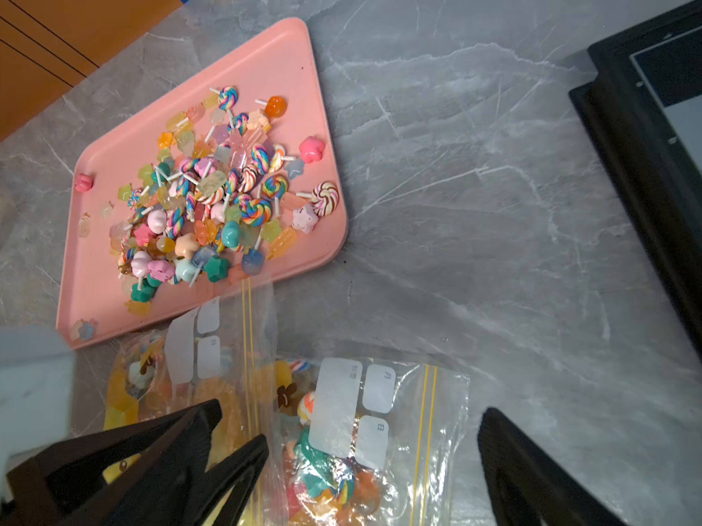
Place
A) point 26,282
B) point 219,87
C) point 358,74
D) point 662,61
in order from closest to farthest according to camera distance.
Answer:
point 662,61, point 358,74, point 219,87, point 26,282

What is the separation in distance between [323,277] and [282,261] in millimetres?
43

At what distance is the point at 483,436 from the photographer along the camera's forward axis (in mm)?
96

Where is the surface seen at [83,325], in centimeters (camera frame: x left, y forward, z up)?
(31.3, 33.7, -6.7)

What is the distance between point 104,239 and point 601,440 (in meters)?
0.510

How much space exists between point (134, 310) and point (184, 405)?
153mm

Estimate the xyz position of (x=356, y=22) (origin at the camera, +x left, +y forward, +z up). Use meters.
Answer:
(-0.006, 0.299, 0.232)

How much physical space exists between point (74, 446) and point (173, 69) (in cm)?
44.2

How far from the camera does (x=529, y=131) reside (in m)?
0.218

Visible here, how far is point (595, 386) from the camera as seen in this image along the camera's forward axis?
0.176m

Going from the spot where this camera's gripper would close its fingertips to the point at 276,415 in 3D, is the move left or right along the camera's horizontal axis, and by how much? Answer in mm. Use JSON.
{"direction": "left", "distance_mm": 50}

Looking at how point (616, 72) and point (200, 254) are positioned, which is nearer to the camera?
point (616, 72)

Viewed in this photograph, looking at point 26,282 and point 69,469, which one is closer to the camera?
point 69,469

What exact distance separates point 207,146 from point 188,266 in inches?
5.09

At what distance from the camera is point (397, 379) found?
7.96 inches

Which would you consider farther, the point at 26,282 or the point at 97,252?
the point at 26,282

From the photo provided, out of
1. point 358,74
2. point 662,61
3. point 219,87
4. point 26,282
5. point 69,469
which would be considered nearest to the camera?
point 69,469

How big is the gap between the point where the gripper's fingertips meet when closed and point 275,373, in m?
0.132

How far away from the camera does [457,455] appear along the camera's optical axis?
192 millimetres

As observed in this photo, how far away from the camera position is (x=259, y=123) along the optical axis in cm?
29.7

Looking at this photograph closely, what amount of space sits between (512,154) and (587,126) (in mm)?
46

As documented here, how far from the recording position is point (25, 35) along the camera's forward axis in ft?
1.464

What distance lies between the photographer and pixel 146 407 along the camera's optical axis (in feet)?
0.789

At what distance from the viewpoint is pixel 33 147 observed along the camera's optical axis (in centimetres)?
50.3

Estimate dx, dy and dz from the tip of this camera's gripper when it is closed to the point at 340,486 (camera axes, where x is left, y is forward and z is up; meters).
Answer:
(0.005, 0.101, -0.089)

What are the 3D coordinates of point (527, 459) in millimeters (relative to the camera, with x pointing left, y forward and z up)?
(-43, 74, -44)

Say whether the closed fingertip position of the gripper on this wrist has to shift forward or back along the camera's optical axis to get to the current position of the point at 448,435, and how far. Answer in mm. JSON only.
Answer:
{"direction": "forward", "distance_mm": 96}
